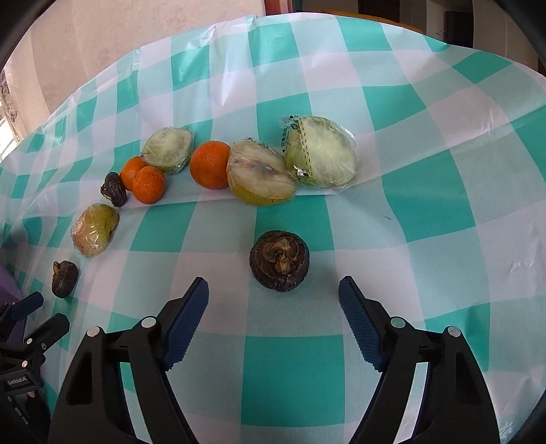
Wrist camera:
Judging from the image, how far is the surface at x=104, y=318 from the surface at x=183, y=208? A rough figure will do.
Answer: 12cm
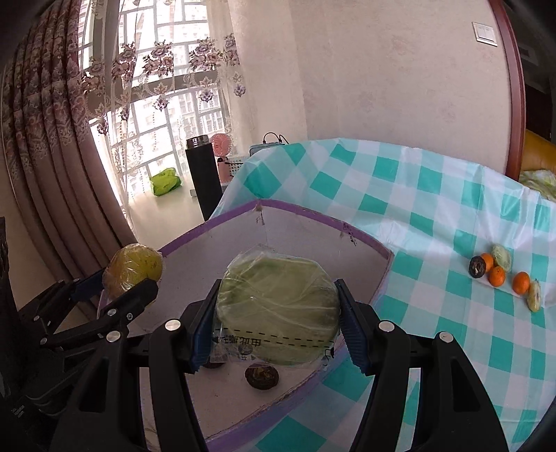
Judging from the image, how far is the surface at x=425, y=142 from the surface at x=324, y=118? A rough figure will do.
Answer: 44cm
